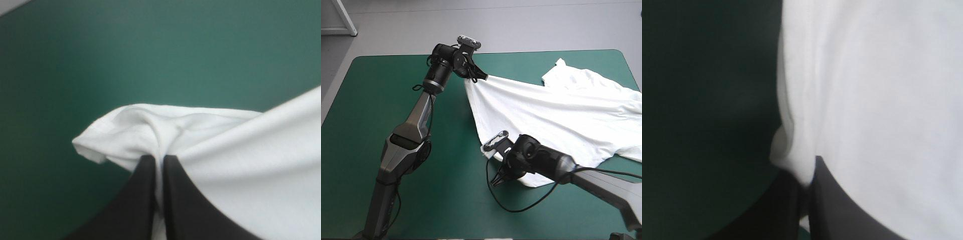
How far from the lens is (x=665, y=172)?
0.154 m

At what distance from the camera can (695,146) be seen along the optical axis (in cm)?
15.3

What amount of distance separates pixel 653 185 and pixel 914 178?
6.76 inches

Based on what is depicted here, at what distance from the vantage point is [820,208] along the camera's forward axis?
0.248 ft

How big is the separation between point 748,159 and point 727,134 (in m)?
0.021

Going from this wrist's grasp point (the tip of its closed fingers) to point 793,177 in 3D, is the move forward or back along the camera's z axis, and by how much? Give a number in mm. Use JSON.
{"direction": "back", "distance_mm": 27}

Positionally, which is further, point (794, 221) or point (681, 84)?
point (681, 84)

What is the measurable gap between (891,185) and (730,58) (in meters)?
0.135

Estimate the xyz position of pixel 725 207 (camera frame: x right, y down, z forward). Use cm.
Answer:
(-4.9, 6.5, 16.3)

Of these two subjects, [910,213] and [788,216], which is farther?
[910,213]

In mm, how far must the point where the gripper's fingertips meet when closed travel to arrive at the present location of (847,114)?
55

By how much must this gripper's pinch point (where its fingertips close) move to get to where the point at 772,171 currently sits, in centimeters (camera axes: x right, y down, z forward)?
(-2.1, 0.9, 3.8)

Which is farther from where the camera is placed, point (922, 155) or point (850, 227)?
point (922, 155)

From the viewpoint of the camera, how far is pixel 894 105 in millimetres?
165

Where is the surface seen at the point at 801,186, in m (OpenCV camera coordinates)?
(0.000, 0.032, 0.101)

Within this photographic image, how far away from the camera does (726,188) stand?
16.0 centimetres

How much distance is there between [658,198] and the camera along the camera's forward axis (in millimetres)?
157

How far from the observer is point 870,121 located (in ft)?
0.538

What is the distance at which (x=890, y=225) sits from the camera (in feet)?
0.582

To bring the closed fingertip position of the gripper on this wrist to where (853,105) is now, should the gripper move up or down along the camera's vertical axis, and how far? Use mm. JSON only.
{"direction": "up", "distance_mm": 34}

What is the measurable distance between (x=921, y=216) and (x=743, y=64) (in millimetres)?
162

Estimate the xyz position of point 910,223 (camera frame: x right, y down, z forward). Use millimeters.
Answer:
(77, 83, 179)

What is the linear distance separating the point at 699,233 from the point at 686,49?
11.8 centimetres

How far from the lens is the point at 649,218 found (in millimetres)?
159

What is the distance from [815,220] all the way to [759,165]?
0.089m
